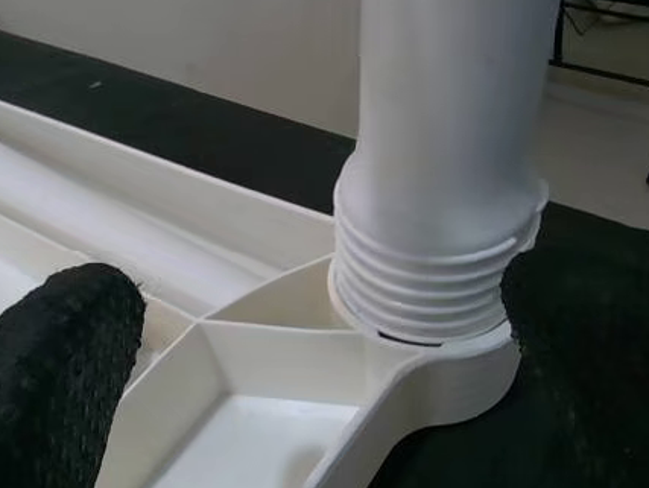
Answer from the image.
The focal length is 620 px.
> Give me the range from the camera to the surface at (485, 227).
Around 15.0 centimeters
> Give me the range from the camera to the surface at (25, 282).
Around 23.2 centimeters
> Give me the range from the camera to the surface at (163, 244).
Around 22.2 centimeters
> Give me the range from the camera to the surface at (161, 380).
Around 17.9 centimeters
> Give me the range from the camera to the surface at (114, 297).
Around 9.0 centimeters
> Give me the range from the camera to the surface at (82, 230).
Around 23.1 centimeters
